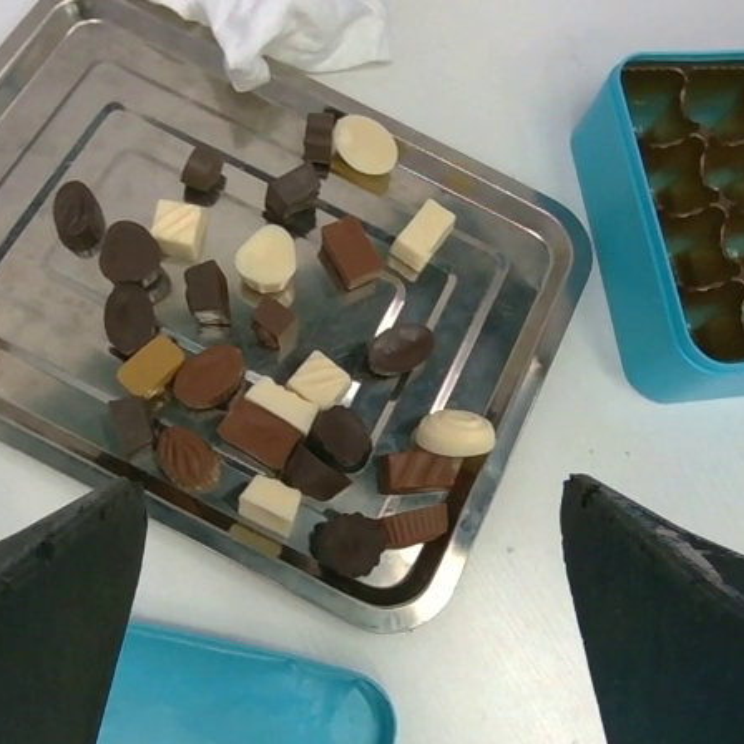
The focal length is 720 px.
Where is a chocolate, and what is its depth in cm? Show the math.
Position in the image: (399, 349)
Edge pixels: (369, 368), (428, 331)
Apparent span = sqrt((428 - 369)^2 + (368 - 331)^2) = 70 px
Real span ≈ 3.6 cm
Depth = focal length * real span / apparent span = 720 * 3.6 / 70 = 37.0 cm
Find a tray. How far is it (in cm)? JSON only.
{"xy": [92, 103], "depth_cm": 40.2}
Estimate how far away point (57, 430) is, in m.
0.35
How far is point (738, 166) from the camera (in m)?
0.39
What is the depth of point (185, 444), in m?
0.34
